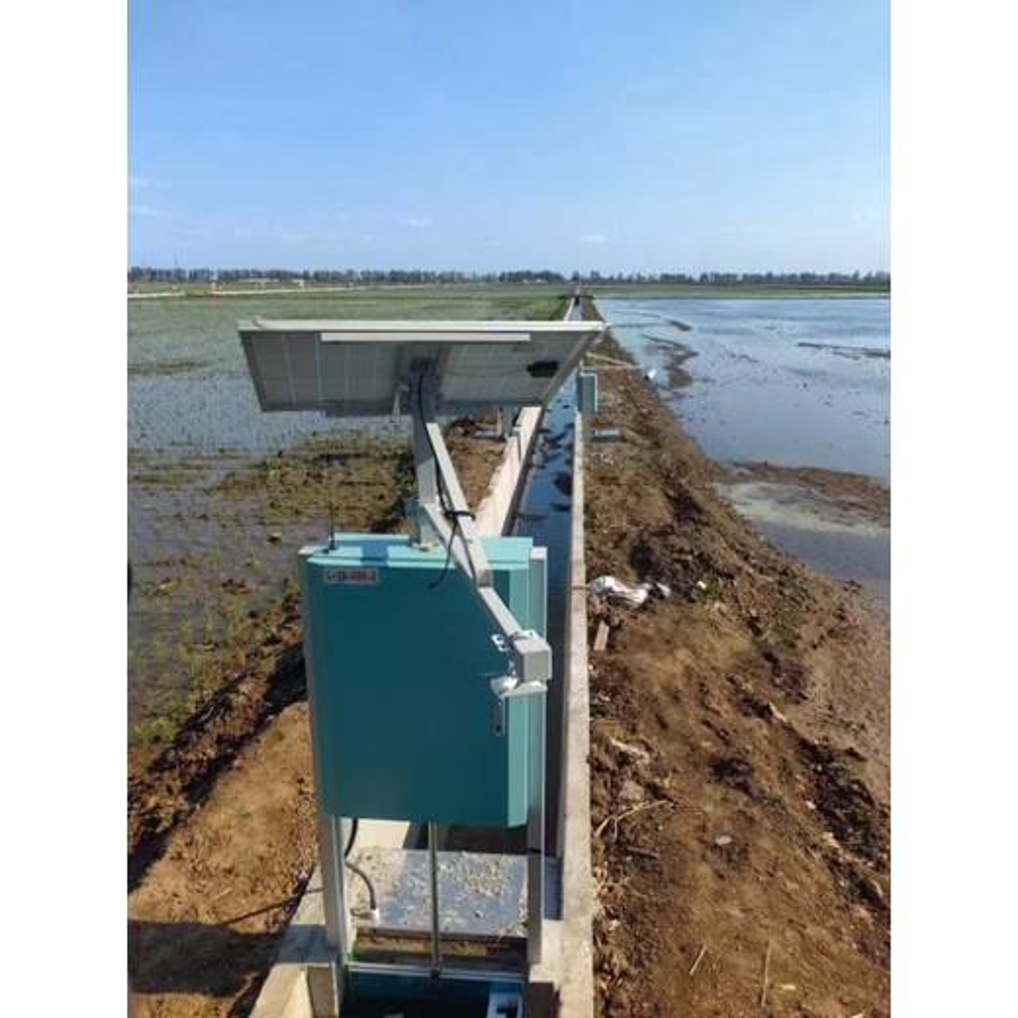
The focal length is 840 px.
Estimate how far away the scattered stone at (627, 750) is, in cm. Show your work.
Edges: (609, 738), (649, 761)
Real size ≈ 28.0 cm
Size in pixels = √((649 − 609)² + (761 − 738)²) = 46 px
Depth = focal length × real size / size in pixels = 840 × 28.0 / 46 = 511.3 cm
